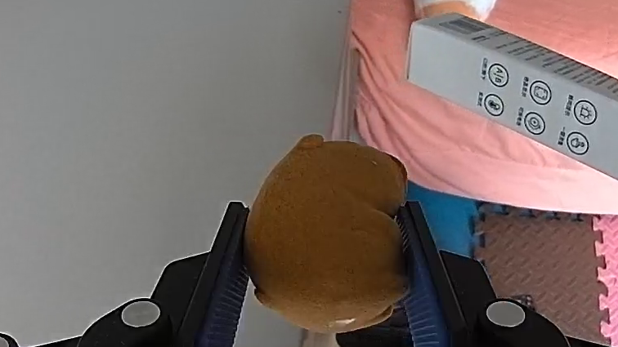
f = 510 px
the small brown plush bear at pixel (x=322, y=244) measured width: 3.2 cm
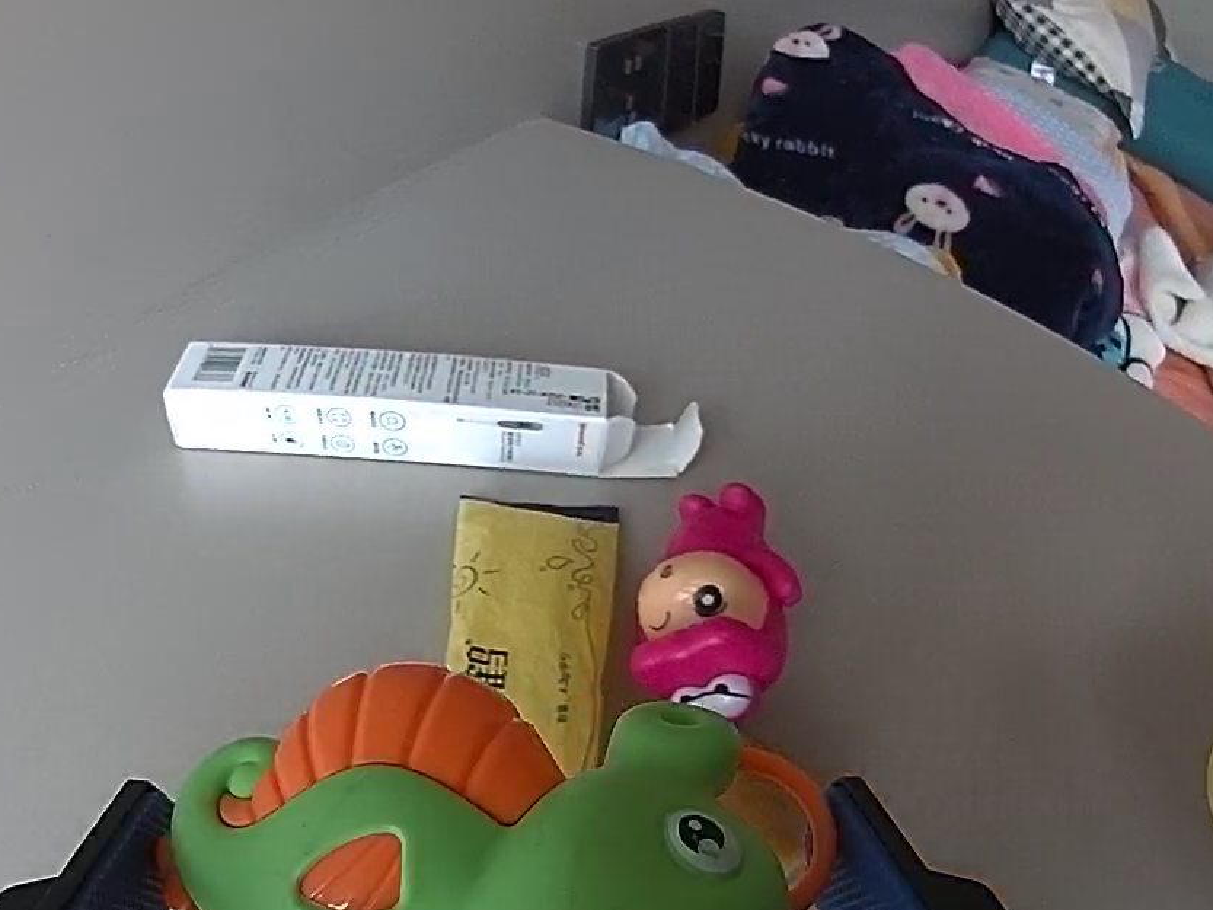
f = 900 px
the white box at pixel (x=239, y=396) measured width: 3.4 cm
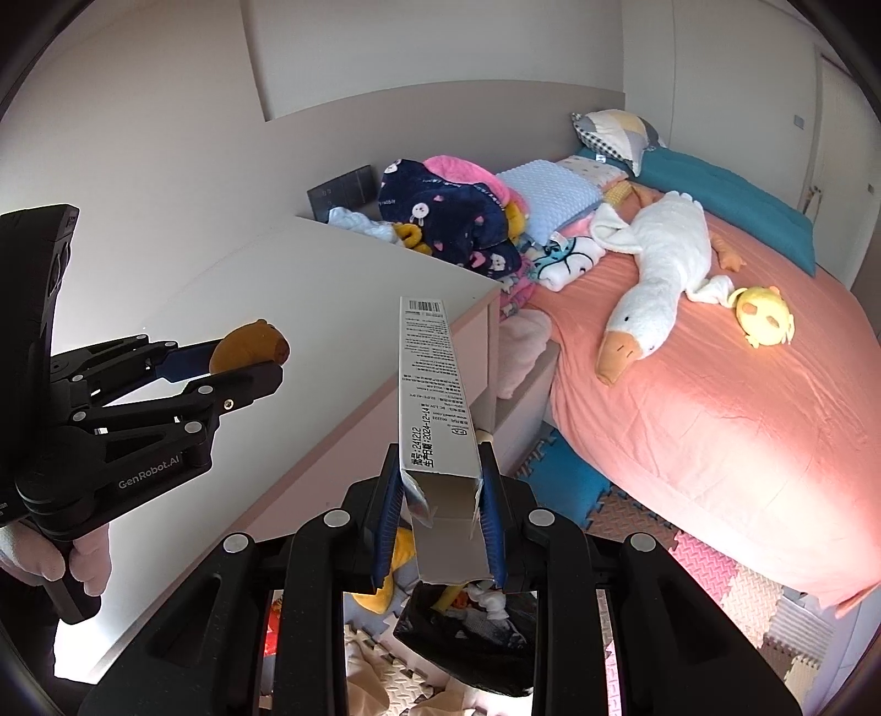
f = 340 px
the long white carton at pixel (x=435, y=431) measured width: 2.6 cm
